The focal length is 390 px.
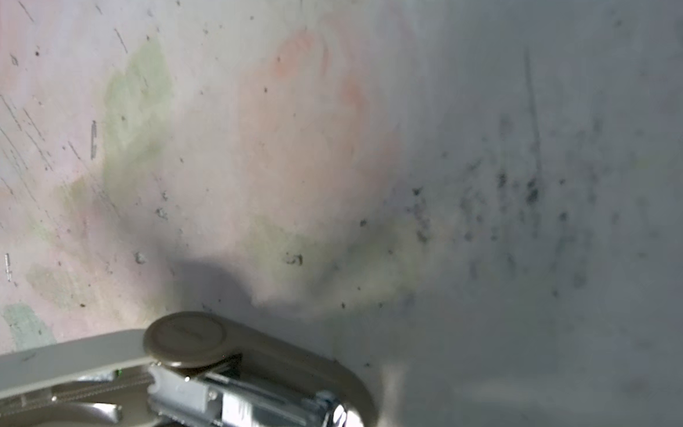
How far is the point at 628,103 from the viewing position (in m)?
0.079

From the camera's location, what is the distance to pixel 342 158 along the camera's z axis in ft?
0.323

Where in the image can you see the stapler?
[22,373]

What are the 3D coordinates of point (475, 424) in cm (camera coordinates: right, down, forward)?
(3.1, 4.7, 9.7)

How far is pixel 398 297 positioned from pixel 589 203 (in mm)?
42

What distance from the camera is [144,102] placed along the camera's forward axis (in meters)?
0.117

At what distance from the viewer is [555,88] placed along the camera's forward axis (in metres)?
0.083

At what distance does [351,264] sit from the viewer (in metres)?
0.102

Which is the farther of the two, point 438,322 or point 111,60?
point 111,60

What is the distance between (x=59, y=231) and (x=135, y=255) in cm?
4.2

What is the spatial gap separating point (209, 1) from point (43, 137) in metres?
0.088

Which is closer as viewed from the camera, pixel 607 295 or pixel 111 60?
pixel 607 295

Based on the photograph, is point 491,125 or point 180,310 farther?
point 180,310

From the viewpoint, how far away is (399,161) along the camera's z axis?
0.094 metres

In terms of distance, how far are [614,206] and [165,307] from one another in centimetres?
12.4

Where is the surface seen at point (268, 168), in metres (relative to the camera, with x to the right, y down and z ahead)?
(-0.021, -0.011, 0.106)

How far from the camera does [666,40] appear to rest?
3.02 inches

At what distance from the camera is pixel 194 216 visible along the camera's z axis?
0.117 meters
